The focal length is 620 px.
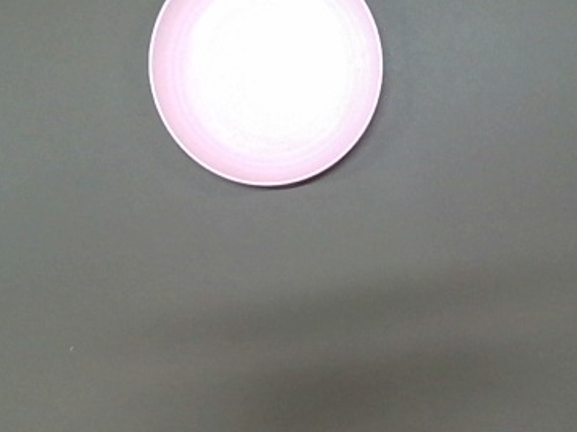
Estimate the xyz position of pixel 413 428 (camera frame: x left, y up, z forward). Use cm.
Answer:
(-11.9, -20.1, 56.7)

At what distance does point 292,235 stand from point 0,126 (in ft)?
0.928

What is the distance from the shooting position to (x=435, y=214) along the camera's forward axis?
0.550 m

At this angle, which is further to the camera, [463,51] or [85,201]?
[85,201]

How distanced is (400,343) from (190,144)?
0.260 m

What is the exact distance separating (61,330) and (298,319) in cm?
22.7

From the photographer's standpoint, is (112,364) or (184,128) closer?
(184,128)

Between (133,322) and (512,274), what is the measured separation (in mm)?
355

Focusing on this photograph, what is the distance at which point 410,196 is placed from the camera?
1.806 ft

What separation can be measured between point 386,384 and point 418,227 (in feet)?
0.497

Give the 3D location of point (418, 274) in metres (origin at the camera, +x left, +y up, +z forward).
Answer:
(-0.119, -0.054, 0.555)

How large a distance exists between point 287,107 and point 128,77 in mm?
146

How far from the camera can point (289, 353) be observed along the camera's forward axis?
0.574 m

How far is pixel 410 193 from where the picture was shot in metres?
0.550

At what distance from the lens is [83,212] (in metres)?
0.583

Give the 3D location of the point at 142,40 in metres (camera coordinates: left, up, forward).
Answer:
(0.127, 0.153, 0.563)

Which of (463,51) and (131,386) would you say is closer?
(463,51)

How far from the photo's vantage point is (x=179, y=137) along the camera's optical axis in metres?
0.542

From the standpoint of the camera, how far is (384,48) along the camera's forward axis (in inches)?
21.36

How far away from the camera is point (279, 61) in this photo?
543 millimetres

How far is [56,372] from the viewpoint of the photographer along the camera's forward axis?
0.600m
